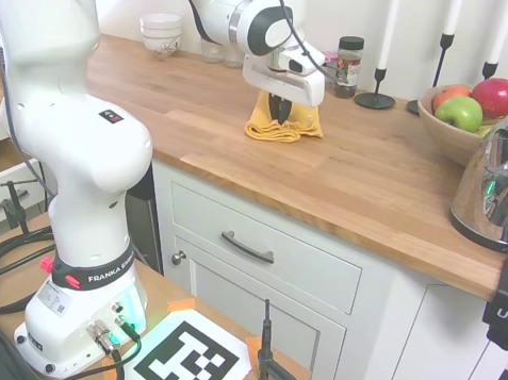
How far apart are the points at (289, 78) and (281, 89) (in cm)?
3.5
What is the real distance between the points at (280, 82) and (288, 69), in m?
0.057
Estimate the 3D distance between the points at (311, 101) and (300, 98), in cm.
2.8
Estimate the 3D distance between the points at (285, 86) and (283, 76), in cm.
2.3
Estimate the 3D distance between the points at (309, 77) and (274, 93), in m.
0.113
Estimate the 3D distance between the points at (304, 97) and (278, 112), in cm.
9.8
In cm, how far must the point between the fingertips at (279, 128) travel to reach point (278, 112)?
5.2
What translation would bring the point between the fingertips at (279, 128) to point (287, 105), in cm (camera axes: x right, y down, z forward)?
0.7, -4.2, -5.9
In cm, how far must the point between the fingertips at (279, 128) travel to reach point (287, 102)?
8.6
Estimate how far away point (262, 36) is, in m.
0.722
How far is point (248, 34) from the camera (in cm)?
72.0
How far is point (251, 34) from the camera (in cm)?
71.9
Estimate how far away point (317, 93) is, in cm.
83.7
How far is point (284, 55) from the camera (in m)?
0.814
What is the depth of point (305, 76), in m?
0.817
